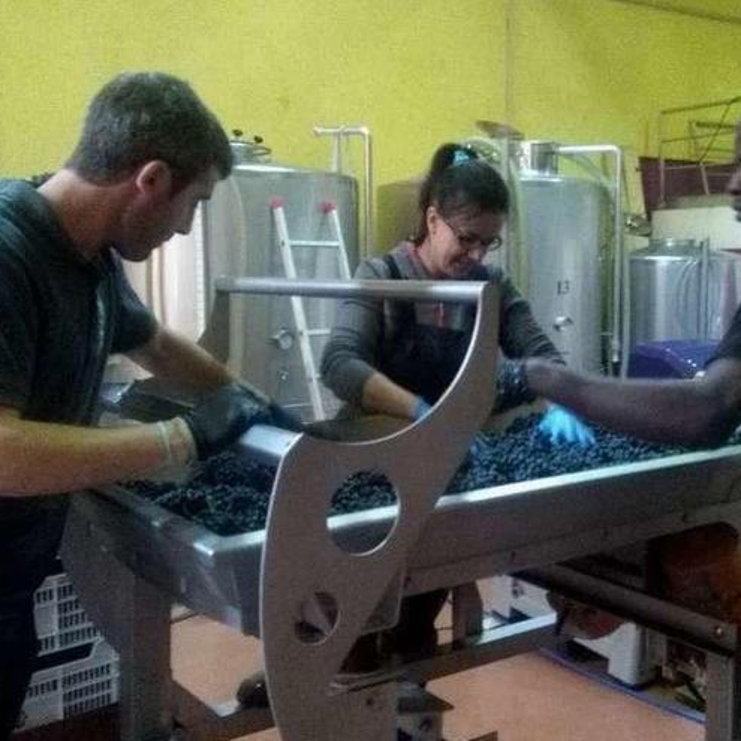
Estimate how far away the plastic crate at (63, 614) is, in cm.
201.0
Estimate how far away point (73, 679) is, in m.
2.05
